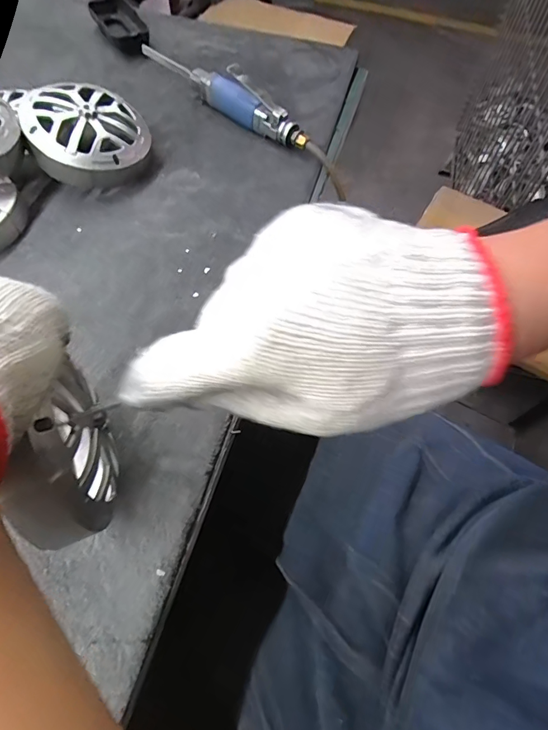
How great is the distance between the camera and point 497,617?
214 millimetres

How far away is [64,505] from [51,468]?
0.064 feet

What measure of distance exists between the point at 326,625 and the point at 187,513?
5.27 inches

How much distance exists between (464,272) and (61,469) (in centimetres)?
19.5

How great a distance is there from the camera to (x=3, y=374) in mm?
156

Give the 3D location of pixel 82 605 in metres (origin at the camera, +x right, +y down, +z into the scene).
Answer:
(-0.119, 0.149, 0.262)

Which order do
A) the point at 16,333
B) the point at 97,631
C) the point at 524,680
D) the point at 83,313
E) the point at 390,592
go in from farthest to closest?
the point at 83,313
the point at 390,592
the point at 97,631
the point at 524,680
the point at 16,333

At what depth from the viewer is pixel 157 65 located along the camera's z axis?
21.28 inches

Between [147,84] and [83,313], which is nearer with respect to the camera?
[83,313]

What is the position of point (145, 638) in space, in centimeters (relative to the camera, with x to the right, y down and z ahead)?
(-7.6, 16.2, 25.1)

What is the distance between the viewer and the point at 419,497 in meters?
0.366

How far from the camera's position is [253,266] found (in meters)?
0.183

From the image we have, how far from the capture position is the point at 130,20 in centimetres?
57.5

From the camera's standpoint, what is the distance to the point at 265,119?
0.472m

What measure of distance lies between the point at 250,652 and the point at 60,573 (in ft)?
0.895

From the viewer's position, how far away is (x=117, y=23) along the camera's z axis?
584 mm

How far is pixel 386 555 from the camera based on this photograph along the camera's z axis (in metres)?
0.323

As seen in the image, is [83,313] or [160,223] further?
[160,223]

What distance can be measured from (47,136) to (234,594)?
0.500m

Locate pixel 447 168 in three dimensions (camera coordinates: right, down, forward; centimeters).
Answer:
(64.4, -73.0, 156.8)

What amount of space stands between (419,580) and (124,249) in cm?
37.1

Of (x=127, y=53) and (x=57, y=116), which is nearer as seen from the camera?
(x=57, y=116)

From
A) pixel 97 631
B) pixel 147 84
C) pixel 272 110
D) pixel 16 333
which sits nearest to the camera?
pixel 16 333
